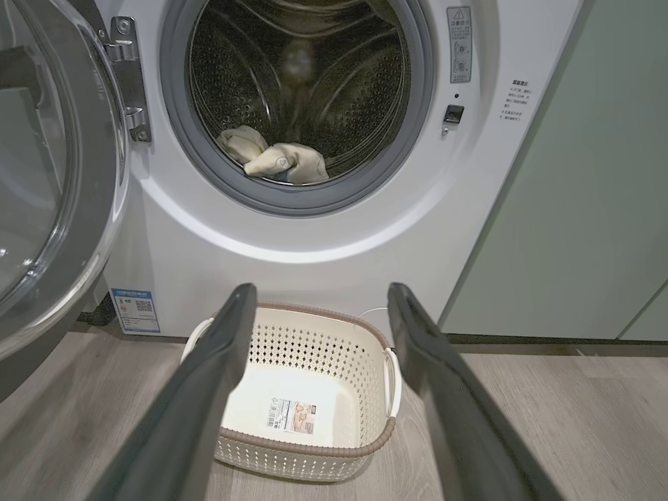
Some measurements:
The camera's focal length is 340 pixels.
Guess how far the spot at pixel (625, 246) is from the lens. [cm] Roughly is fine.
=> Roughly 56 centimeters.
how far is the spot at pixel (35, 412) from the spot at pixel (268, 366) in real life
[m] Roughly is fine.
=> Roughly 0.38 meters.
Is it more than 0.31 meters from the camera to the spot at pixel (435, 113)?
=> Yes.
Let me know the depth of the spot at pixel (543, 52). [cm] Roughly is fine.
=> Roughly 37 centimeters.
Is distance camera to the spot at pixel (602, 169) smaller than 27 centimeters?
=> No.
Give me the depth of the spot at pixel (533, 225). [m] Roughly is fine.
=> Roughly 0.52 meters.
